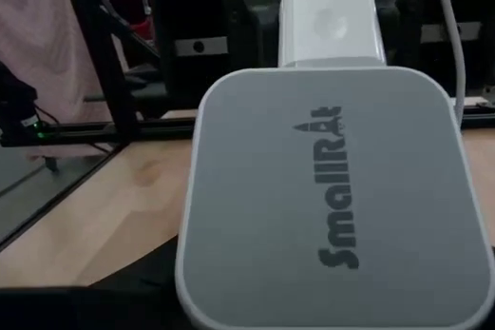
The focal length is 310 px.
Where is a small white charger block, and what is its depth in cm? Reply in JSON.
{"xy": [335, 247], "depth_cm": 5.7}
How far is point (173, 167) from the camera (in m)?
0.499
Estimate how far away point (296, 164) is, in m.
0.065
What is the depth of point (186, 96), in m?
0.197
